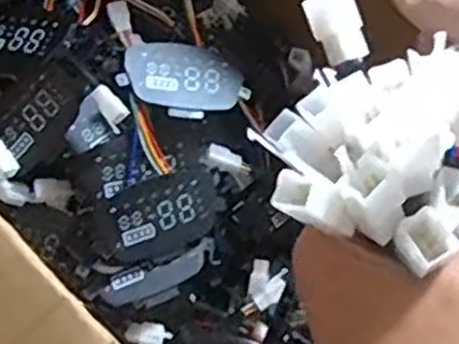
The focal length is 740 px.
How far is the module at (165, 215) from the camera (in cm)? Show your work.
Edges: (97, 241), (220, 200)
Real size ≈ 10.9 cm
Apparent size = √((220 − 97)² + (241 − 200)²) = 130 px
Depth = focal length × real size ÷ apparent size = 740 × 10.9 ÷ 130 = 62.0 cm
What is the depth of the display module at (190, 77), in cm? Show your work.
Edges: (123, 66), (242, 84)
Real size ≈ 10.3 cm
Apparent size = √((242 − 123)² + (84 − 66)²) = 120 px
Depth = focal length × real size ÷ apparent size = 740 × 10.3 ÷ 120 = 63.5 cm
